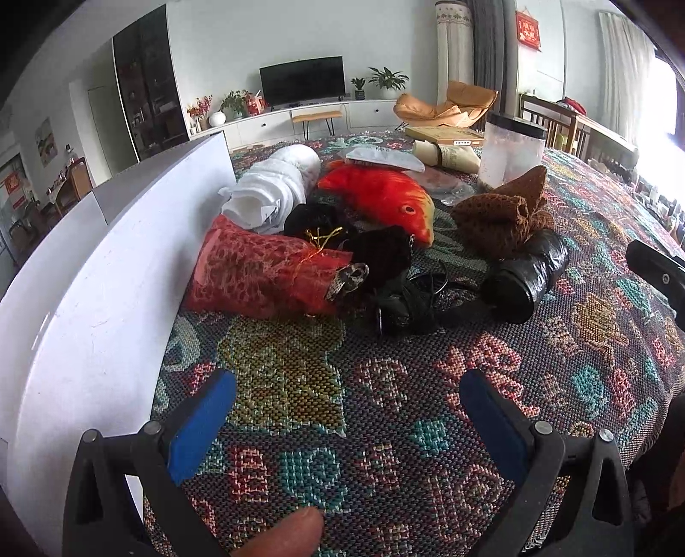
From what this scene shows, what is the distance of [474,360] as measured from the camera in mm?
152

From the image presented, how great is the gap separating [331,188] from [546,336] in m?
0.240

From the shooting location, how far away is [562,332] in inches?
6.15

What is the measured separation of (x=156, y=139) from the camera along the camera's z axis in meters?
2.106

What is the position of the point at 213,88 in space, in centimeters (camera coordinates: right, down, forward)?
(-145.9, -226.2, 194.8)

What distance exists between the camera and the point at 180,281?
208 millimetres

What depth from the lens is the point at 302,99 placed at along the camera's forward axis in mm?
2226

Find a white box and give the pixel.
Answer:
(99, 275)

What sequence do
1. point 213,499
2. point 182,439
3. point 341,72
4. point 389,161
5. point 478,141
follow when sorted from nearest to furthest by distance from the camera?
point 182,439 → point 213,499 → point 389,161 → point 478,141 → point 341,72

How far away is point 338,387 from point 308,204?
0.143 metres

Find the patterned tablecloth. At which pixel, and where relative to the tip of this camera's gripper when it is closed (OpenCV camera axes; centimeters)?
(385,411), offset (2.2, 3.1, 0.6)

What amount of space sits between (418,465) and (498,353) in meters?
0.091

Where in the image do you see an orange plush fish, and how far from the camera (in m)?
(380, 193), 0.229 m

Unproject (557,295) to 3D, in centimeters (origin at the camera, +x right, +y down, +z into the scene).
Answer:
(19.0, 0.1, 18.1)

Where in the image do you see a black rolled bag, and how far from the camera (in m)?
(526, 275), 0.149 m

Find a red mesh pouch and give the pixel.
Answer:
(257,275)

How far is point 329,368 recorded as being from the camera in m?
0.159

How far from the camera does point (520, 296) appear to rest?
0.146 meters

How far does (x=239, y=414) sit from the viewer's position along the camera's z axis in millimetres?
138

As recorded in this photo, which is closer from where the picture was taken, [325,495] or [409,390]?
[325,495]

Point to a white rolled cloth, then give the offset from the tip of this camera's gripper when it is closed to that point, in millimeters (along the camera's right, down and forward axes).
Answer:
[274, 187], offset (-68, -135, 97)

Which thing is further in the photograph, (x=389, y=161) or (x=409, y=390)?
(x=389, y=161)

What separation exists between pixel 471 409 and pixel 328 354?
97 mm
